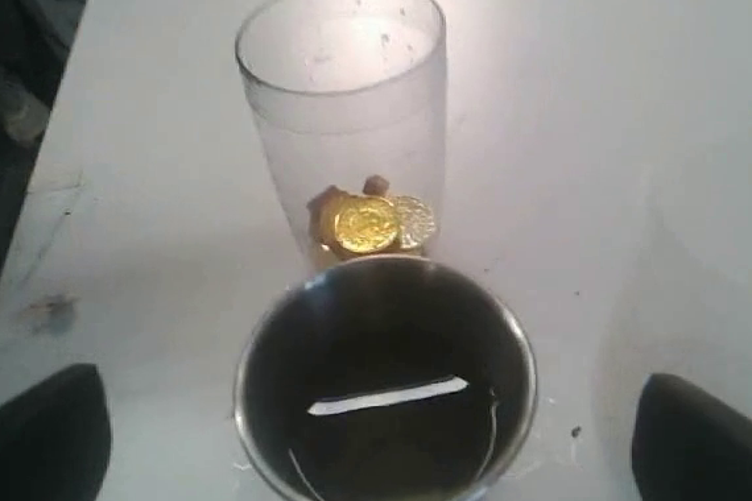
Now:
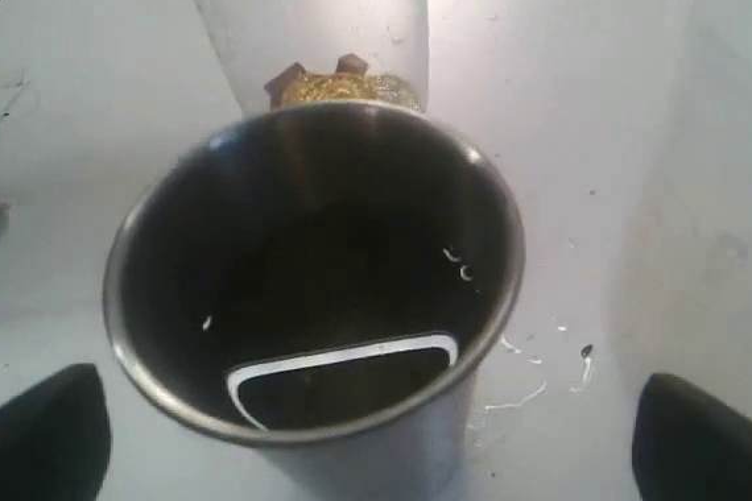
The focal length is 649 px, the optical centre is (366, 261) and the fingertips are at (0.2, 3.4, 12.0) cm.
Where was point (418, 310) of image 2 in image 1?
[448, 407]
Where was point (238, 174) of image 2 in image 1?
[322, 305]
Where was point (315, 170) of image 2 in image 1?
[378, 301]
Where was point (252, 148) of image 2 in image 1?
[334, 288]
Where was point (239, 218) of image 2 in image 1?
[319, 336]
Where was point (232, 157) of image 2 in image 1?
[320, 294]
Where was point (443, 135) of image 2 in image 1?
[486, 294]
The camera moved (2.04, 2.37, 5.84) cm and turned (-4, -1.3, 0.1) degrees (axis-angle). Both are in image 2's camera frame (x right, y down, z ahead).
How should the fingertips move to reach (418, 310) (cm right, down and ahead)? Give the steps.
Same point in image 1: (448, 407)
Lens distortion: small
Without the rotation = (448, 407) rotated by (4, 1.3, -0.1) degrees = (462, 360)
Disparity in y = 360 - 310 = 50 px
Pixels from centre = 360 - 261 = 99 px
Depth = (focal length * move down - pixels from centre * move ahead) / disparity = (649 * 2.37 - 99 * 5.84) / 50 = (1538.13 - 578.16) / 50 = 959.97 / 50 = 19.2 cm
Right of the camera = (x - centre x) * depth / focal length = (418 - 366) * 19.2 / 649 = 1.5 cm
Down from the camera = (y - centre y) * depth / focal length = (310 - 261) * 19.2 / 649 = 1.4 cm
Offset = (right, down, depth) - fingertips = (1.5, 1.4, 19.2) - (0.2, 3.4, 12.0) = (1.3, -2.0, 7.2) cm
Between the fingers? no
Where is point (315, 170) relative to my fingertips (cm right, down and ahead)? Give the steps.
Same point in image 1: (378, 301)
Lens distortion: small
Without the rotation = (378, 301) rotated by (4, 1.3, -0.1) degrees = (393, 256)
Disparity in y = 256 - 170 = 86 px
Pixels from centre = 256 - 261 = -5 px
Depth = (focal length * move down - pixels from centre * move ahead) / disparity = (649 * 2.37 - (-5) * 5.84) / 86 = (1538.13 - (-29.2)) / 86 = 1567.33 / 86 = 18.2 cm
Right of the camera = (x - centre x) * depth / focal length = (315 - 366) * 18.2 / 649 = -1.4 cm
Down from the camera = (y - centre y) * depth / focal length = (170 - 261) * 18.2 / 649 = -2.6 cm
Offset = (right, down, depth) - fingertips = (-1.4, -2.6, 18.2) - (0.2, 3.4, 12.0) = (-1.6, -6.0, 6.2) cm
Between the fingers? no
